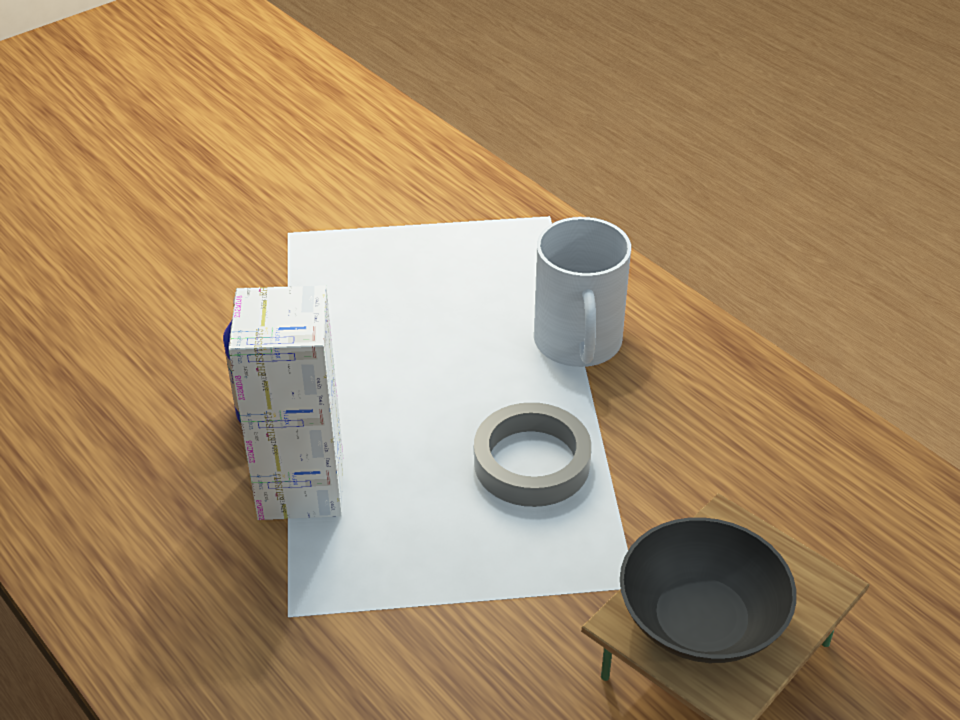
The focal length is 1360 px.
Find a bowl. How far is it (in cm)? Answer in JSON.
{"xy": [707, 589], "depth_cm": 100.4}
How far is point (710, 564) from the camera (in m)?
1.013
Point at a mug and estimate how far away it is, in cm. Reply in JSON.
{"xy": [581, 301], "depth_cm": 123.1}
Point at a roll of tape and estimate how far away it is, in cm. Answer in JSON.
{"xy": [532, 485], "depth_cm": 114.5}
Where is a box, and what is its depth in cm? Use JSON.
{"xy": [288, 400], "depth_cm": 105.4}
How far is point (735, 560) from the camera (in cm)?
100.7
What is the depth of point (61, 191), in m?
1.492
